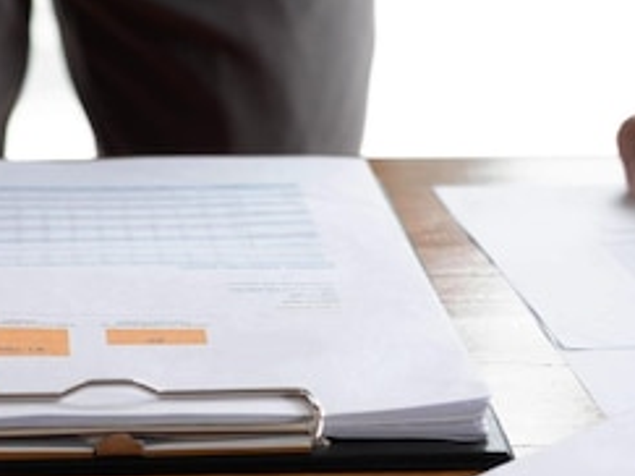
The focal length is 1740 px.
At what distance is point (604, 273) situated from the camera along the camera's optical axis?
90cm

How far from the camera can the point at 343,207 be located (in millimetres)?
937

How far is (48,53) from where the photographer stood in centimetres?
289

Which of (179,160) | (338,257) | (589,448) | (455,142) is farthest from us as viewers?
(455,142)

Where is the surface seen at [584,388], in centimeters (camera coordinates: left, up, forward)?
(-11, -6, 75)

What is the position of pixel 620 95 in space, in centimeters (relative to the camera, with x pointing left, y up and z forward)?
(-52, 24, 300)

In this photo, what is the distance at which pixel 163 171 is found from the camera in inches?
39.6

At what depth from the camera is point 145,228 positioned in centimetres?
89

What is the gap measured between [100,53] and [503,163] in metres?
0.42

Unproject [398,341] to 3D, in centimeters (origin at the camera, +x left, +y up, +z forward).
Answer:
(-3, -4, 75)

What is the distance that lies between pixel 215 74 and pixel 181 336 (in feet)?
2.28

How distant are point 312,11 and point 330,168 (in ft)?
1.51

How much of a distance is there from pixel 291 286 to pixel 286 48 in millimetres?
654

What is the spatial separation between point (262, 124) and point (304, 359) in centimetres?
74

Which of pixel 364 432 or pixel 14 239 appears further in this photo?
pixel 14 239

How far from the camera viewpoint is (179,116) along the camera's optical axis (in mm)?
1433

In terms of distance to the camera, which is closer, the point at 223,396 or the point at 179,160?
the point at 223,396

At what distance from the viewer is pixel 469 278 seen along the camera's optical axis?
2.95ft

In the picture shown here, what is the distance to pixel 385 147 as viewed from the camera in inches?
114

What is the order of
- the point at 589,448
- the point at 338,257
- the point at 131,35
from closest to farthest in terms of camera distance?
the point at 589,448
the point at 338,257
the point at 131,35

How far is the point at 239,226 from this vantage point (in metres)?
0.90

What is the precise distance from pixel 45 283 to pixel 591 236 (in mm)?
326
